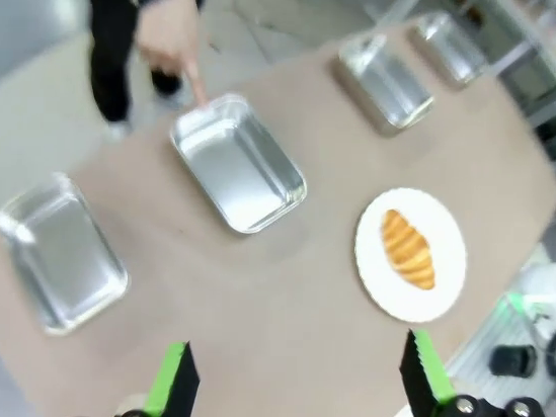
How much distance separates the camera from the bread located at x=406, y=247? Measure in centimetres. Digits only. 54.6
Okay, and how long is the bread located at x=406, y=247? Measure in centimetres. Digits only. 13.1
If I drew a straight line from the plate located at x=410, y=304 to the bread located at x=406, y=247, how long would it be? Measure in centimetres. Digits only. 9.2
